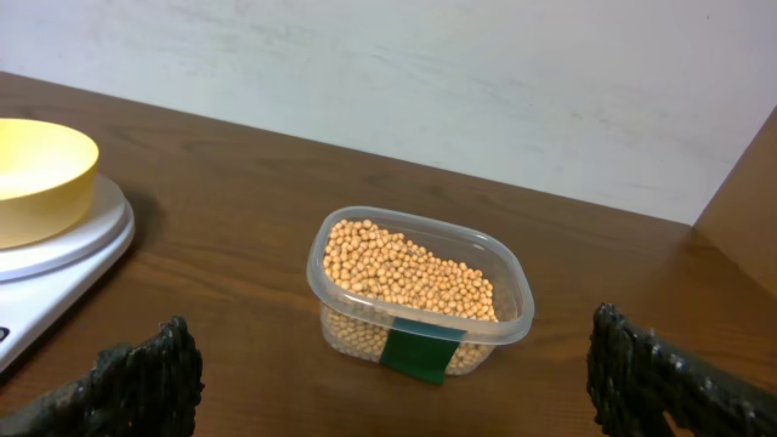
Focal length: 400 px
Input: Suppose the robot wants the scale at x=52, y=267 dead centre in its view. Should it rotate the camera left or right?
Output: left
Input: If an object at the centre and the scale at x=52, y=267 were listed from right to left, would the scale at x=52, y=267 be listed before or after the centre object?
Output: after
